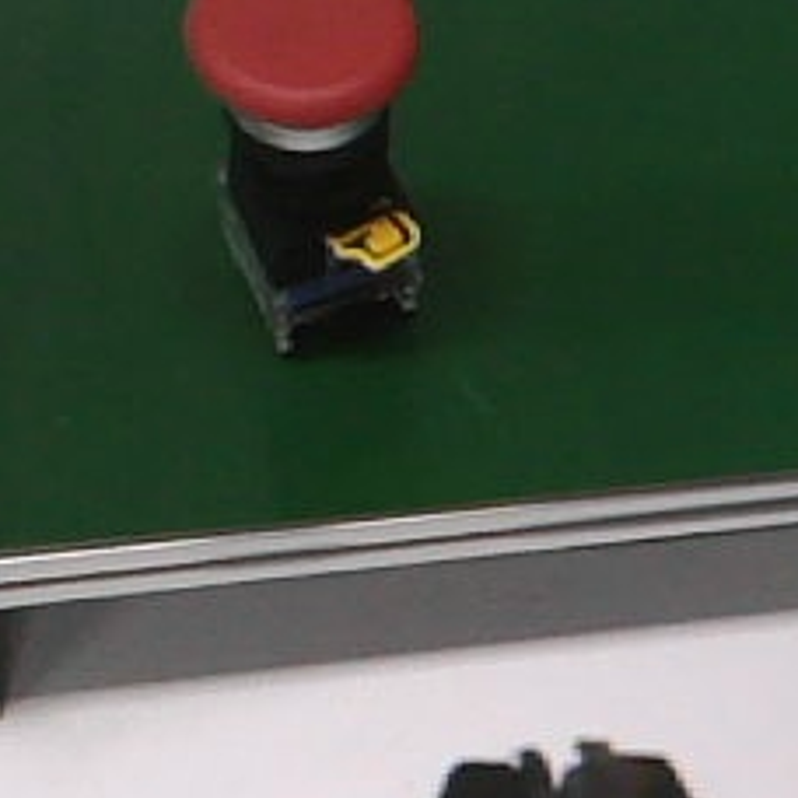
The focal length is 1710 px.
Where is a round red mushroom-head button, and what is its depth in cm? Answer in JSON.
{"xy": [299, 29], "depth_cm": 27.9}
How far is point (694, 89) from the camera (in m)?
0.378
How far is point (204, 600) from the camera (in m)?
0.387
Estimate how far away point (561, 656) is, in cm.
38.9
